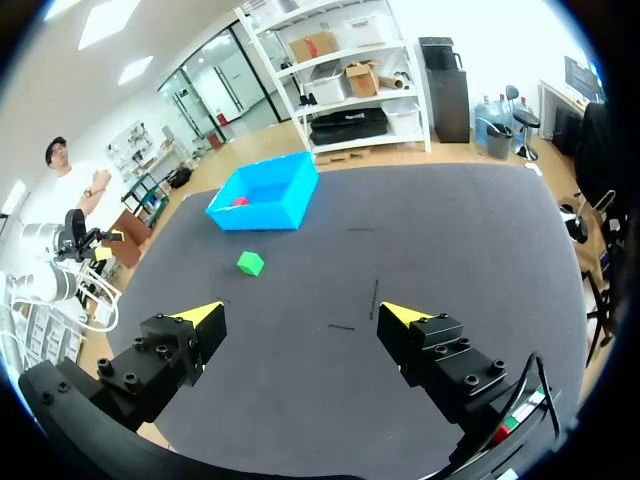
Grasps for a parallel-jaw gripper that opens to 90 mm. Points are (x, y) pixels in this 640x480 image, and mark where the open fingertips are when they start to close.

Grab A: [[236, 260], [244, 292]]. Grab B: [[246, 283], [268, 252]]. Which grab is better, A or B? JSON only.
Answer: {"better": "B", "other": "slips"}

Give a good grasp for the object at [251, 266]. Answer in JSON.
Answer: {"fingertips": [[242, 278], [260, 252]]}

